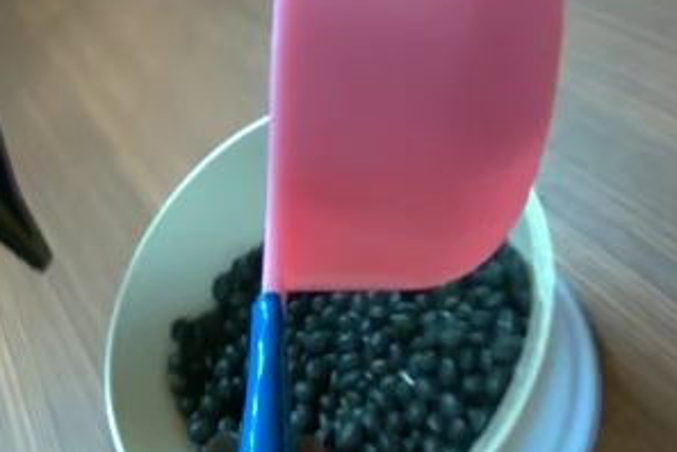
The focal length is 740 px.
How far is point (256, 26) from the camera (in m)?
0.517
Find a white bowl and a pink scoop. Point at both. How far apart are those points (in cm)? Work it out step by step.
White bowl: pixel (204, 231), depth ≈ 31.6 cm
Pink scoop: pixel (418, 5), depth ≈ 9.0 cm
Offset across the image ≈ 6.0 cm
Depth offset = 31.6 − 9.0 = 22.6 cm
Total distance = √(offset across the image² + depth offset²) = √(6.0² + 22.6²) = 23.4 cm
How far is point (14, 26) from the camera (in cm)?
73.9
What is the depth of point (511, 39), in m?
0.093
